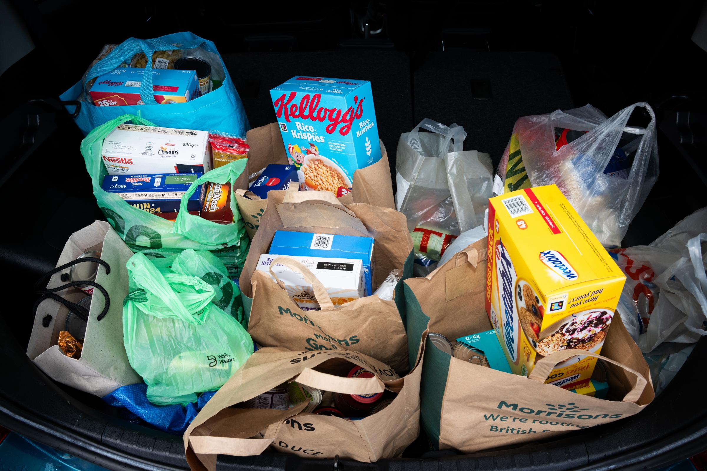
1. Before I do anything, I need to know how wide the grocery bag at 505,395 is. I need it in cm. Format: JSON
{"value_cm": 32.0}
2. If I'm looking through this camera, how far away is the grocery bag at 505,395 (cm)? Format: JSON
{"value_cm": 73.8}
